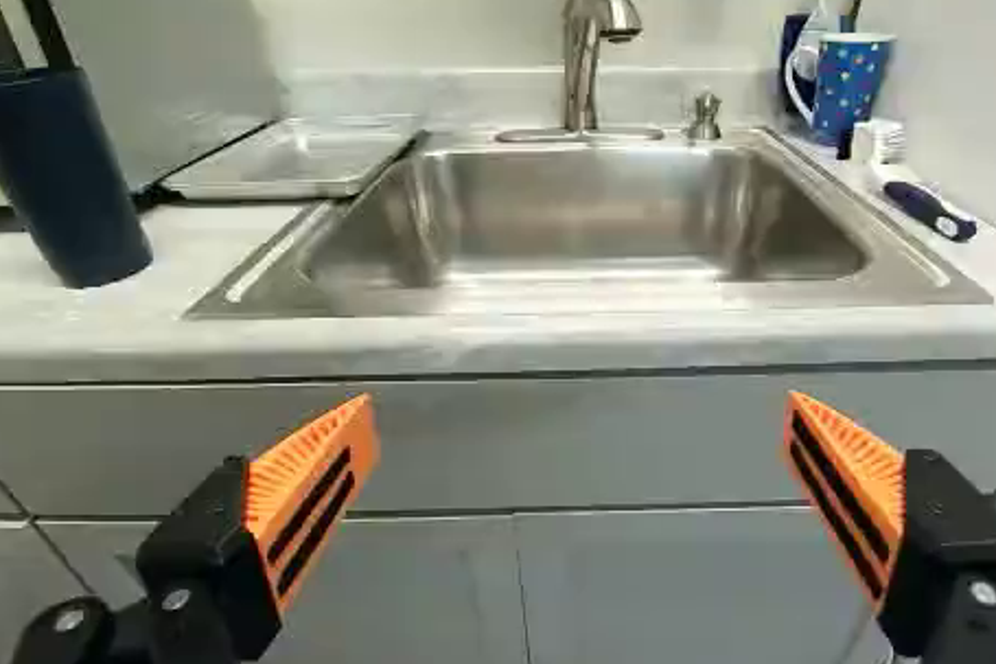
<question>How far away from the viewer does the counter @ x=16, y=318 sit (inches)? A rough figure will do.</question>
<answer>The distance from the camera to the counter @ x=16, y=318 is 16 in.</answer>
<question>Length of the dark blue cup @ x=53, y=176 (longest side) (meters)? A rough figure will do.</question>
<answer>Measured along its longest side, the dark blue cup @ x=53, y=176 is about 0.17 m.</answer>
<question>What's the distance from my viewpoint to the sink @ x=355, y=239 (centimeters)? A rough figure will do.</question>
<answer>The sink @ x=355, y=239 lies at roughly 59 cm from the camera.</answer>
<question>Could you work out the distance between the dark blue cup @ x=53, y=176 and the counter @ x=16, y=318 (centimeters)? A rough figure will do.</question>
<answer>The 3D distance between the dark blue cup @ x=53, y=176 and the counter @ x=16, y=318 comes to 12 cm.</answer>
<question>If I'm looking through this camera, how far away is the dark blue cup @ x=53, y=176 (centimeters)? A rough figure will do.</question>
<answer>The depth of the dark blue cup @ x=53, y=176 is 40 cm.</answer>
